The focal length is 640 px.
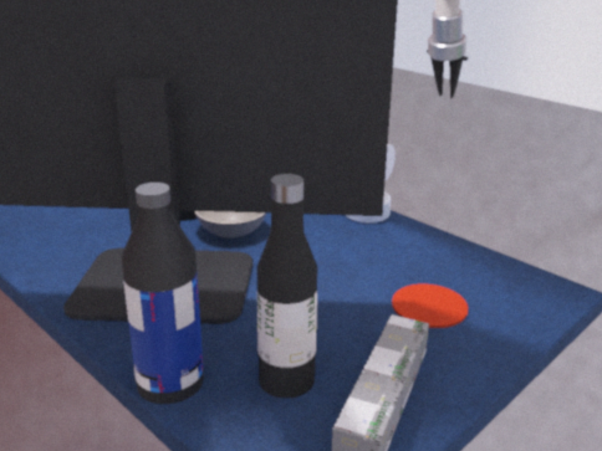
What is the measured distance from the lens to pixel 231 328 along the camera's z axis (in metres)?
0.772

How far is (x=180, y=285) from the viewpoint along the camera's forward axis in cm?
60.5

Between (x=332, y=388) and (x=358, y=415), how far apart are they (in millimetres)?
96

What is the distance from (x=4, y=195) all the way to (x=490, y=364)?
620mm

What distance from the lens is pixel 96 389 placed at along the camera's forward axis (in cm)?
198.7

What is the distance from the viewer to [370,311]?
0.807m

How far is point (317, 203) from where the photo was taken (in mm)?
789

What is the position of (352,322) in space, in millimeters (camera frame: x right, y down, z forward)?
(64, 119, 785)

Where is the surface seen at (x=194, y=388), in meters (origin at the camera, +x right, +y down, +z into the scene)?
(-0.109, 0.168, 0.666)

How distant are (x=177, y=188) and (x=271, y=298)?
0.241 metres

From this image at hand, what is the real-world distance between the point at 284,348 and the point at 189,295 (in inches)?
4.21

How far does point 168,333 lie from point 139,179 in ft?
0.720

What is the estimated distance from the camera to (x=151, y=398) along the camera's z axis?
25.79 inches

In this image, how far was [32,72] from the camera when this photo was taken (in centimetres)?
73.4

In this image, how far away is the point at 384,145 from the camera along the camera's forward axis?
29.62 inches

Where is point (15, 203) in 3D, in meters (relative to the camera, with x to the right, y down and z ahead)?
(-0.356, -0.028, 0.809)

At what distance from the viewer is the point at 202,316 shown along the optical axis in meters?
0.778
